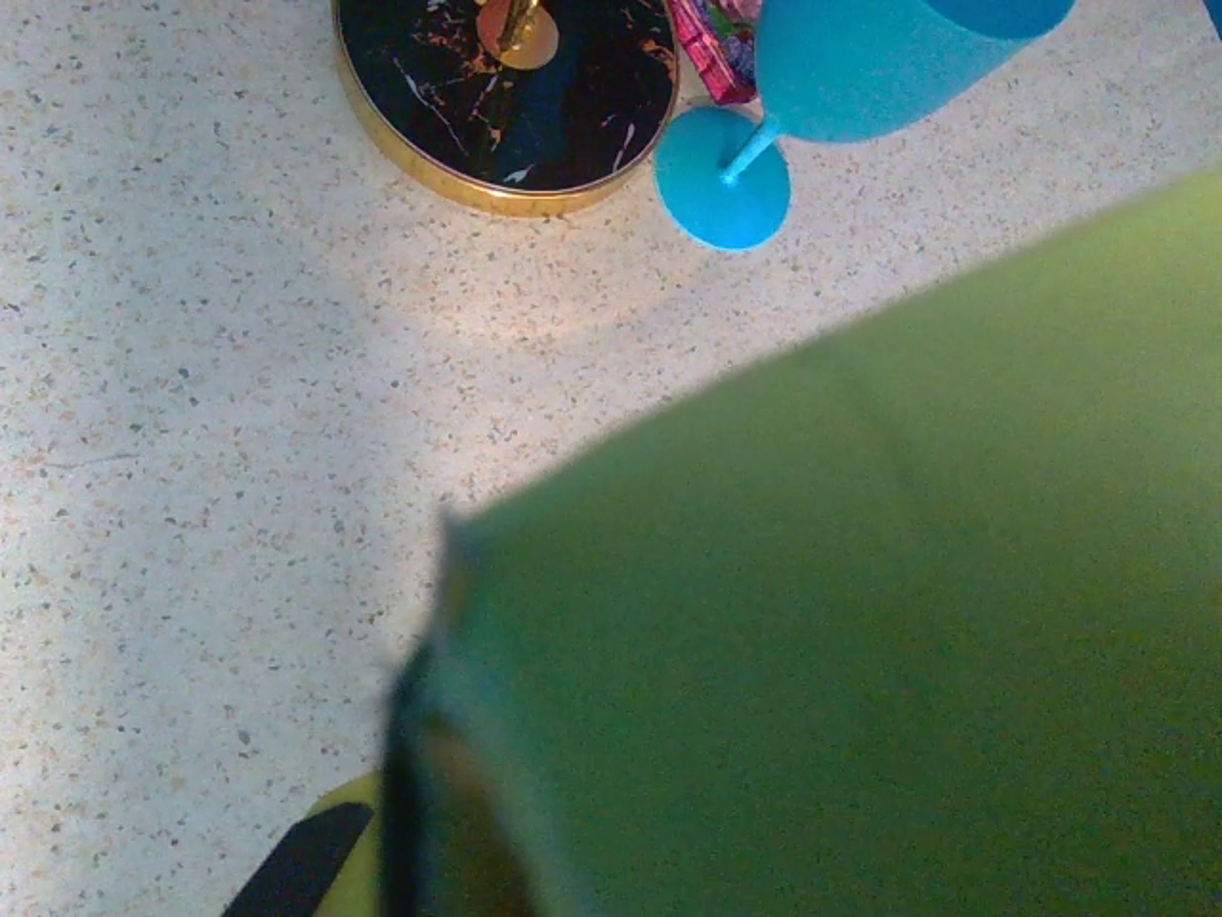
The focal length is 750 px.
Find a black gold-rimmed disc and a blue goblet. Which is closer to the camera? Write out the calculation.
Black gold-rimmed disc: pixel (510, 142), depth ≈ 31.8 cm
Blue goblet: pixel (850, 71), depth ≈ 23.8 cm
Compare the depths: 23.8 < 31.8
Closer to the camera: blue goblet
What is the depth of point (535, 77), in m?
0.33
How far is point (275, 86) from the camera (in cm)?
31.1
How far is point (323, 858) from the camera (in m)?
0.06
